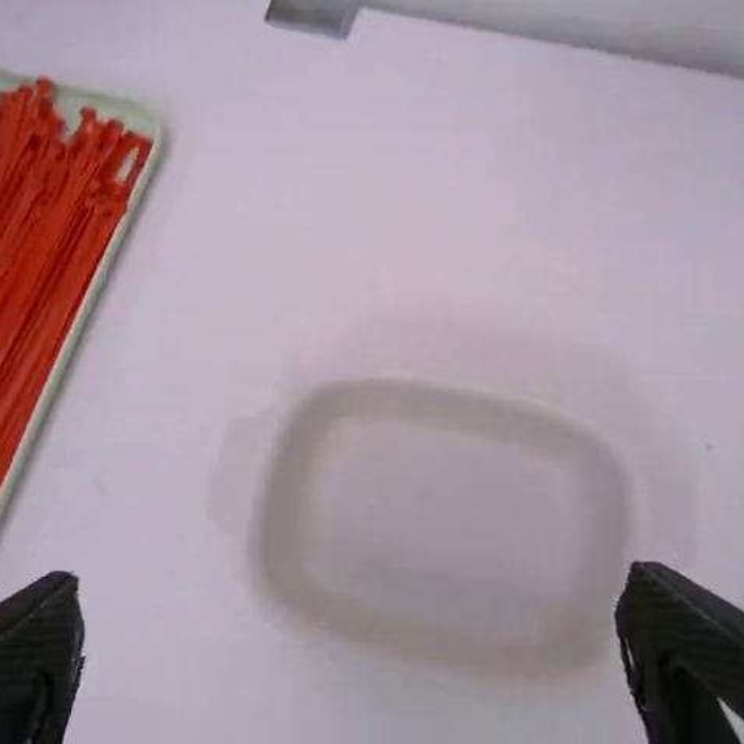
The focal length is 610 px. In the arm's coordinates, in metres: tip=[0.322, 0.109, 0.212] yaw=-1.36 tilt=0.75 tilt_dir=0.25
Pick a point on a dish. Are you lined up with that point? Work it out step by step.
Dish: pixel (442, 521)
Spot straight below the gripper: (375, 576)
Error right in the image ≈ 0.037 m
Error up in the image ≈ 0.029 m
Image right, in the arm's axes = (cos(yaw), sin(yaw)) = (cos(-1.36), sin(-1.36)) = (0.209, -0.978)
Image up, in the arm's axes = (-sin(yaw), cos(yaw)) = (0.978, 0.209)
Move = error right × image right + error up × image up = 0.037 × (0.209, -0.978) + 0.029 × (0.978, 0.209) = (0.036, -0.030) m
Goal = tip + move = (0.322, 0.109) + (0.036, -0.030) = (0.358, 0.079) m
Distance to move = √(0.036² + (-0.030)²) = 0.047 m
Lined up (within 0.02 m)? 0.047 ≥ 0.02, so no
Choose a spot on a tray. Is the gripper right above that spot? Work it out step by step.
Tray: pixel (140, 121)
Spot straight below the gripper: (375, 576)
Error right in the image ≈ -0.156 m
Error up in the image ≈ 0.300 m
Image right, in the arm's axes = (cos(yaw), sin(yaw)) = (cos(-1.36), sin(-1.36)) = (0.209, -0.978)
Image up, in the arm's axes = (-sin(yaw), cos(yaw)) = (0.978, 0.209)
Move = error right × image right + error up × image up = -0.156 × (0.209, -0.978) + 0.300 × (0.978, 0.209) = (0.261, 0.215) m
Goal = tip + move = (0.322, 0.109) + (0.261, 0.215) = (0.583, 0.324) m
Distance to move = √(0.261² + 0.215²) = 0.338 m
Lined up (within 0.02 m)? 0.338 ≥ 0.02, so no
